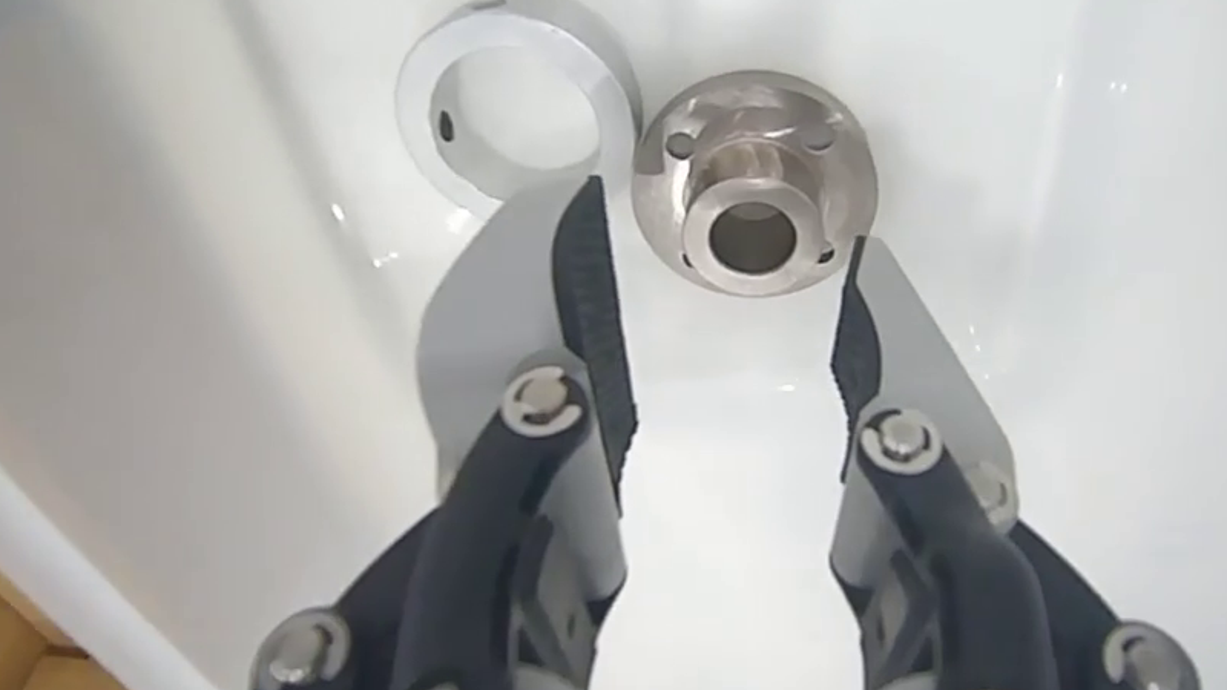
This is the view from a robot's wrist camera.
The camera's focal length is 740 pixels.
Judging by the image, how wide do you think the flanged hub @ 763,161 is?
5.4 cm
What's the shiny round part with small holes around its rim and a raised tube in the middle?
It looks like a metal flanged hub.
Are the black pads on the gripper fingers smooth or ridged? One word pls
Ridged
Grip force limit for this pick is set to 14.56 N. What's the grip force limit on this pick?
14.56 N
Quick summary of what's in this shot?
An open two-finger gripper is over a glossy white bin or tray holding a plain silver ring and a flanged metal part with a hollow centre.
